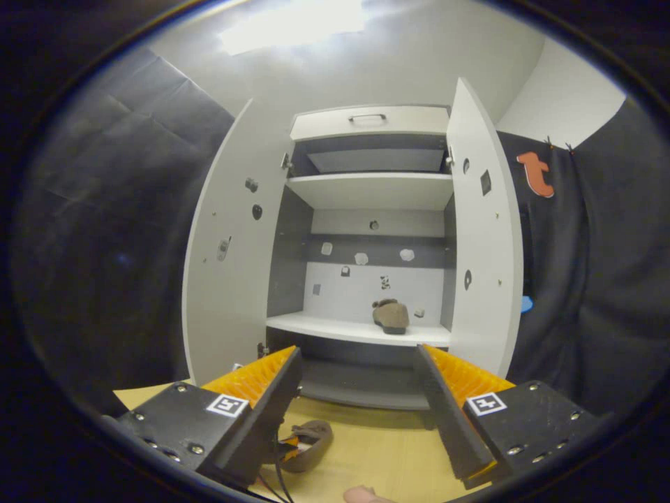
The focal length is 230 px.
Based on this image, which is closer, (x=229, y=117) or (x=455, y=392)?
(x=455, y=392)

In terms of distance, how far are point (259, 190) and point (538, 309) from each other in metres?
1.11

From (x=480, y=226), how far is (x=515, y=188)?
713 millimetres

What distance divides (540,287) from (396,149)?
33.37 inches

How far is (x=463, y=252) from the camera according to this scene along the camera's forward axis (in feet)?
1.30

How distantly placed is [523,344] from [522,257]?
0.83 metres

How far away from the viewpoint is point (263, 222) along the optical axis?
0.53m

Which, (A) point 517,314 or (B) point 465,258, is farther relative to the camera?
(B) point 465,258

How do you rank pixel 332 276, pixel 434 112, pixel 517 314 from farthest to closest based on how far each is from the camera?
pixel 332 276
pixel 434 112
pixel 517 314

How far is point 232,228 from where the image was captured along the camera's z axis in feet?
1.37

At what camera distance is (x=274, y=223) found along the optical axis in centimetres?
58.3

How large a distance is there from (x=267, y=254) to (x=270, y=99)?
18.90 inches

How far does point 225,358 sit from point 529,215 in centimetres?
116.9

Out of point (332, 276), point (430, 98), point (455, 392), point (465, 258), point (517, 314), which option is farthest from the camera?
point (430, 98)

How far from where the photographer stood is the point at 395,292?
0.73 meters

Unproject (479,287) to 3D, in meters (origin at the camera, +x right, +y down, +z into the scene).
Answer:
(0.226, 0.064, 0.294)

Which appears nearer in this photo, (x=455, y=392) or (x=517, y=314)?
(x=455, y=392)

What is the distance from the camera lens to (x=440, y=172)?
0.71 meters

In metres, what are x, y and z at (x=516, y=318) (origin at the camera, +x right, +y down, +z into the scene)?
(0.203, 0.087, 0.180)

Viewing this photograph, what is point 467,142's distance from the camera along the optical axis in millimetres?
328

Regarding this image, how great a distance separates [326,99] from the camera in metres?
1.64

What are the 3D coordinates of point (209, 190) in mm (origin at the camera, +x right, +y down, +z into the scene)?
(-228, -124, 342)

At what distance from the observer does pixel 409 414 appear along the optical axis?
45.7cm
